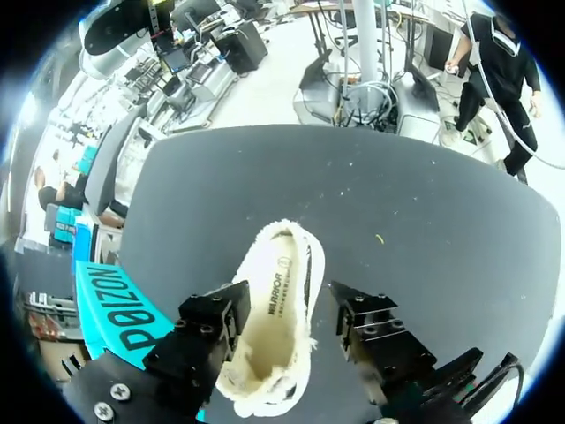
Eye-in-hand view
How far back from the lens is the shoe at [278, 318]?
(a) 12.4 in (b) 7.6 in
(b) 7.6 in
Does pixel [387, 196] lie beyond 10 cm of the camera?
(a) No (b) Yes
(b) Yes
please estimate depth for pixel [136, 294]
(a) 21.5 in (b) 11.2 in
(b) 11.2 in
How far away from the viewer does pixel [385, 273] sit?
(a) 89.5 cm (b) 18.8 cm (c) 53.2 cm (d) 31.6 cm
(b) 18.8 cm
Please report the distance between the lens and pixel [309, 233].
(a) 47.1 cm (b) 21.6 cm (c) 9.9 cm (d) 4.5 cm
(b) 21.6 cm
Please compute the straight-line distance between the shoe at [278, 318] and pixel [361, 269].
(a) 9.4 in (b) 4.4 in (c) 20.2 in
(b) 4.4 in
